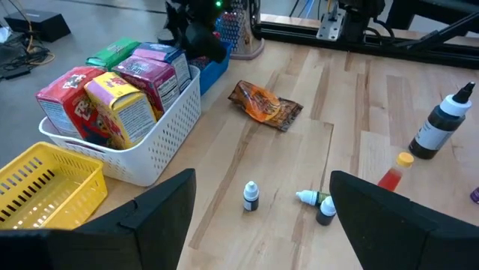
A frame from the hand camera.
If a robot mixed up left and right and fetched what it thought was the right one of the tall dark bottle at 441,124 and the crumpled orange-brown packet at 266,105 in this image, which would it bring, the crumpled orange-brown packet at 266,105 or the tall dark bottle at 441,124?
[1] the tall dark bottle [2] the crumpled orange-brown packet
[2] the crumpled orange-brown packet
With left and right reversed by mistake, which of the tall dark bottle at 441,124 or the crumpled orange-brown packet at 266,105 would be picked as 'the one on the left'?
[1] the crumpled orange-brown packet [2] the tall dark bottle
[2] the tall dark bottle
